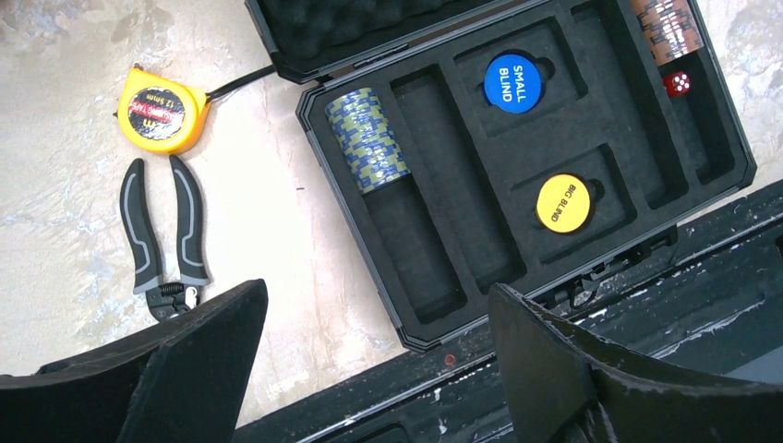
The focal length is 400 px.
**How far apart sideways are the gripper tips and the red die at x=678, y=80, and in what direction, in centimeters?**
24.3 cm right.

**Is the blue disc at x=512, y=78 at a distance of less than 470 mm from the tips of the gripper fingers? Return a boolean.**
true

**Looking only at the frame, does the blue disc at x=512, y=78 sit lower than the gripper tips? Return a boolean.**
False.

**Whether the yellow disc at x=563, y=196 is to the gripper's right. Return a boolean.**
true

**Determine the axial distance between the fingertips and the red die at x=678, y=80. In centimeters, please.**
22.8 cm more.

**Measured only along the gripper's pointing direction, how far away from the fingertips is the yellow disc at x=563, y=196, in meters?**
That'd be 0.156 m.

